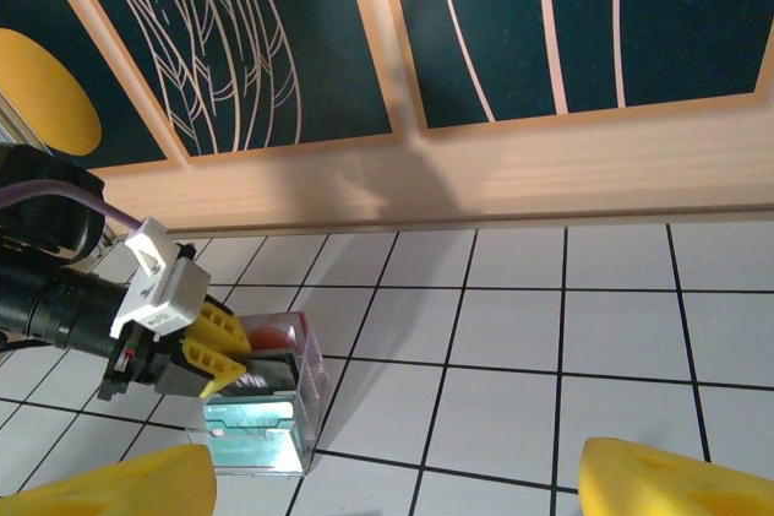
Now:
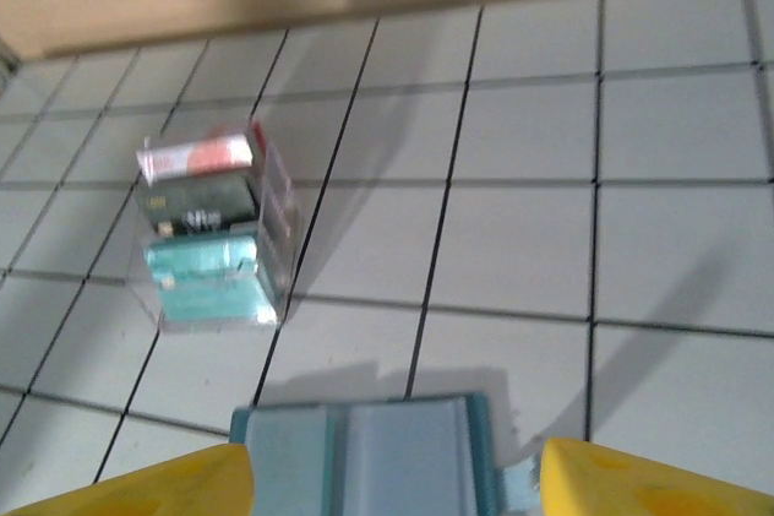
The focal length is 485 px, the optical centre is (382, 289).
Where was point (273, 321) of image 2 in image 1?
[298, 472]
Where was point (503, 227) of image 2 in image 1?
[487, 405]
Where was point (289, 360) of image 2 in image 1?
[308, 506]
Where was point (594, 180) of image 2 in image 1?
[558, 372]
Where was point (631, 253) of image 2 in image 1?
[585, 432]
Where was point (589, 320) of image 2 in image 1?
[552, 487]
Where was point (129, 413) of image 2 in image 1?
out of view
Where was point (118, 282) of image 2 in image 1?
[176, 429]
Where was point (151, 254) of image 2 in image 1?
[208, 408]
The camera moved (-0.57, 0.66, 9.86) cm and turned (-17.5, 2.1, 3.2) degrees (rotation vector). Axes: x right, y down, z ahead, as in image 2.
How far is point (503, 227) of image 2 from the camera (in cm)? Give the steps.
Match in image 1: (487, 405)
Lens distortion: small
With the camera's turn undone = (487, 405) rotated by (17.5, -2.1, -3.2) degrees = (468, 249)
Disparity in x = 468 − 503 = -35 px
Pixels from centre = 468 − 382 = 86 px
Depth = (focal length × move right − pixels from centre × move ahead) ÷ disparity = (485 × (-0.57) − 86 × 9.86) ÷ (-35) = (-276.45 − 847.96) ÷ (-35) = -1124.41 ÷ (-35) = 32.1 cm
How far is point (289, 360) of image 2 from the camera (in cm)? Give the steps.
Match in image 1: (308, 506)
Lens distortion: small
With the camera's turn undone = (308, 506) rotated by (17.5, -2.1, -3.2) degrees = (304, 350)
Disparity in x = 304 − 289 = 15 px
Pixels from centre = 304 − 382 = -78 px
Depth = (focal length × move right − pixels from centre × move ahead) ÷ disparity = (485 × (-0.57) − (-78) × 9.86) ÷ 15 = (-276.45 − (-769.08)) ÷ 15 = 492.63 ÷ 15 = 32.8 cm
